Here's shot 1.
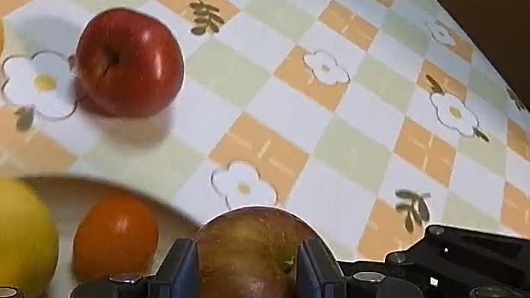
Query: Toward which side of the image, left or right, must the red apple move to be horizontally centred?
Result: Right
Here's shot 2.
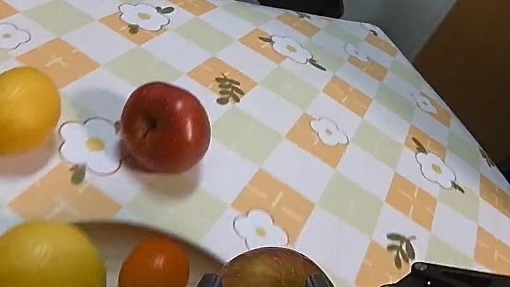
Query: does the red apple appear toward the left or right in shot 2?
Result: Left
